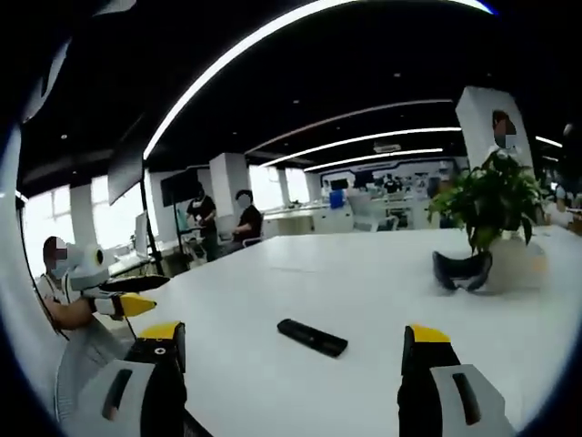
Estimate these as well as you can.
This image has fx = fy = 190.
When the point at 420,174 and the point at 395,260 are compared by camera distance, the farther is the point at 420,174.
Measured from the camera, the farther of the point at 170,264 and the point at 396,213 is the point at 396,213.
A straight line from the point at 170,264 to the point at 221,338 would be 7.5 feet long.
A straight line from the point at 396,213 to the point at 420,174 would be 9.8 feet long.
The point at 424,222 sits 7.1 feet from the camera.
